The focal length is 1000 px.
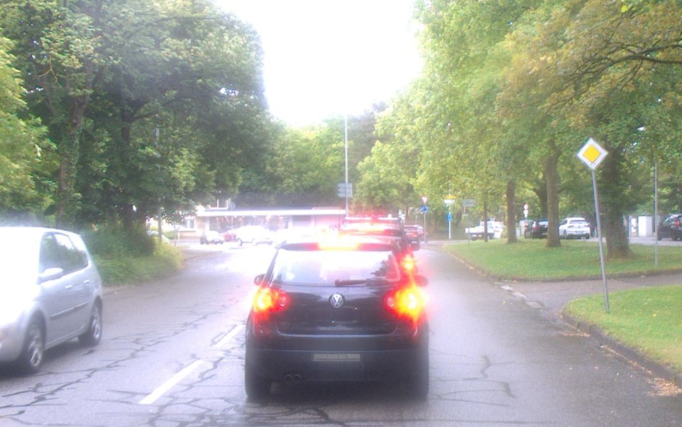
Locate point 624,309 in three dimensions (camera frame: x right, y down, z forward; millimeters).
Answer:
(5082, 1638, 17542)

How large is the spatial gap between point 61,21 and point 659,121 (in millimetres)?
17577

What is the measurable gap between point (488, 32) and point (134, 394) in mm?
24817

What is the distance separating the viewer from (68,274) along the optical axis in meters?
12.5

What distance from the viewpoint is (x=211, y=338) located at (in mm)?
14944

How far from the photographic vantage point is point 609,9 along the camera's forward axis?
16.1 metres

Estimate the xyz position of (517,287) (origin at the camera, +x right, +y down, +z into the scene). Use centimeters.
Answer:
(474, 189, 2649)

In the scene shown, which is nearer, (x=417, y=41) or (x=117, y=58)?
(x=117, y=58)

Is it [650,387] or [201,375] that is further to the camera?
[201,375]

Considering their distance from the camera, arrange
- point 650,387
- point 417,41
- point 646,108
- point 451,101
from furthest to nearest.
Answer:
1. point 417,41
2. point 451,101
3. point 646,108
4. point 650,387

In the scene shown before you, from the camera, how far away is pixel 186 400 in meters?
9.40

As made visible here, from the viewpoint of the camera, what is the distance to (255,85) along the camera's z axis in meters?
36.3

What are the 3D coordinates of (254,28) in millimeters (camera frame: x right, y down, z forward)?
(-3418, -7024, 40276)

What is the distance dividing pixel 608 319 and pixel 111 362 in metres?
7.85

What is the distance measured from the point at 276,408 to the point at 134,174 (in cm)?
2698

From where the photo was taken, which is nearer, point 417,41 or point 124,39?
point 124,39

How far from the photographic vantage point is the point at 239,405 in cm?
916

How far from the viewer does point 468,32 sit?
32779mm

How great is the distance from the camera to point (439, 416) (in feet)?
28.0

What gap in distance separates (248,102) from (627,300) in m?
19.5

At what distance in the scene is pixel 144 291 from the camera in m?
27.5

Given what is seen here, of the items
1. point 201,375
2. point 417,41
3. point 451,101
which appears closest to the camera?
point 201,375

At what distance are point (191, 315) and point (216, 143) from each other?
17.7 meters
